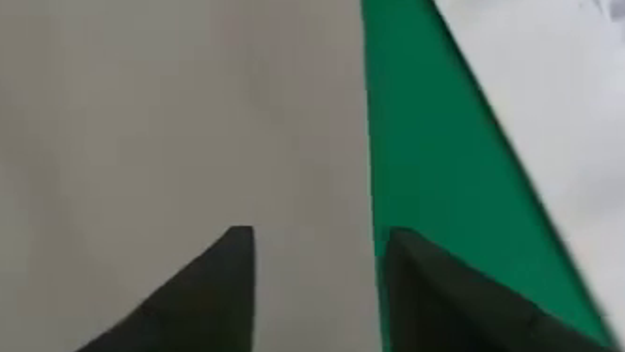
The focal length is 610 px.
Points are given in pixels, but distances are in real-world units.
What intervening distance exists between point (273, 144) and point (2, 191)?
112 mm

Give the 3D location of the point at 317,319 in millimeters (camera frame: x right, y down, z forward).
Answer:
(1, 56, 245)

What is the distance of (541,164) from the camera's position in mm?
282

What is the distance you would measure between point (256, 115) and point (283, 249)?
0.192 ft

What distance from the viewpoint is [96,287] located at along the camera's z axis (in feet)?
0.745

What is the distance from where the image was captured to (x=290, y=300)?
245 millimetres

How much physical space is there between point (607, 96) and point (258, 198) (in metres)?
0.169

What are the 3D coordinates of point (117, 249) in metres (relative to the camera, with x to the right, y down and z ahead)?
(-0.076, 0.029, 0.232)

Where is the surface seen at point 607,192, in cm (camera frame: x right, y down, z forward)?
(12.8, 0.7, 28.3)

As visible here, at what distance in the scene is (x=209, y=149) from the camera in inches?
9.94

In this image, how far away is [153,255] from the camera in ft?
0.764

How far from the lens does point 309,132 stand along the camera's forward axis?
0.874 feet

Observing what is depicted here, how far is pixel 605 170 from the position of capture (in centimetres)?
28.5

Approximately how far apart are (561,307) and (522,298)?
0.206 meters

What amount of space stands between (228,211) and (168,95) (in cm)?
5.6

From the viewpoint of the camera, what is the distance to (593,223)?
0.914ft

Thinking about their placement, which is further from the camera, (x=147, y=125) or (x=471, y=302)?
(x=147, y=125)

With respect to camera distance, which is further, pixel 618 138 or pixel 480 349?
pixel 618 138

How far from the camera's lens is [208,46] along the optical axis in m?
0.266

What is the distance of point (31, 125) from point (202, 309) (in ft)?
0.652

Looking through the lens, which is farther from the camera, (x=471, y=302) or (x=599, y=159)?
(x=599, y=159)
